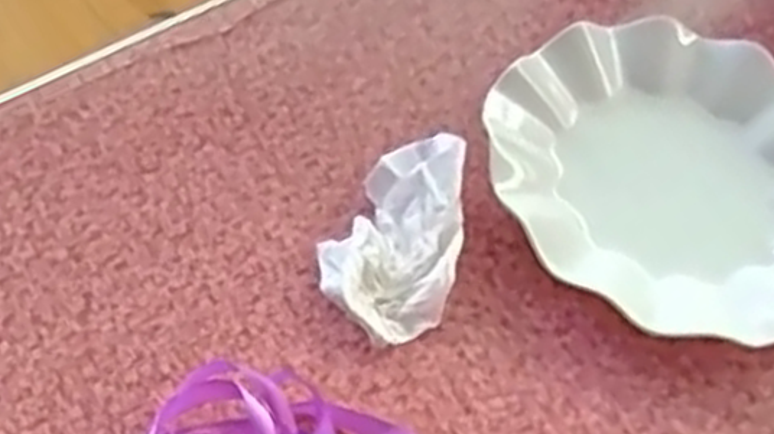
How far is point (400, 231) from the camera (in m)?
0.47
